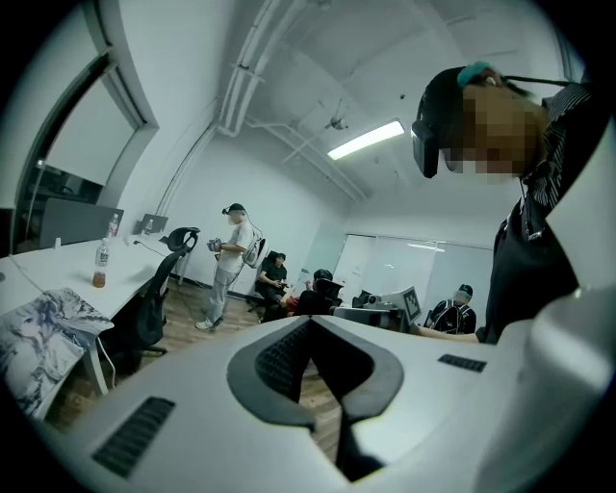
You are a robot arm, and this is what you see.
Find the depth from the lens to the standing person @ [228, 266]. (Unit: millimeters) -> 1522 mm
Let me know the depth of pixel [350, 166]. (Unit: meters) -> 2.965 m
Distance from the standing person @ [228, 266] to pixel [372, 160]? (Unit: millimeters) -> 3113 mm
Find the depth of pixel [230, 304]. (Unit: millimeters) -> 2273 mm
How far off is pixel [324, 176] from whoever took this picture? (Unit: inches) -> 131.1 in
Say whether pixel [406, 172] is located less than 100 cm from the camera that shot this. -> no
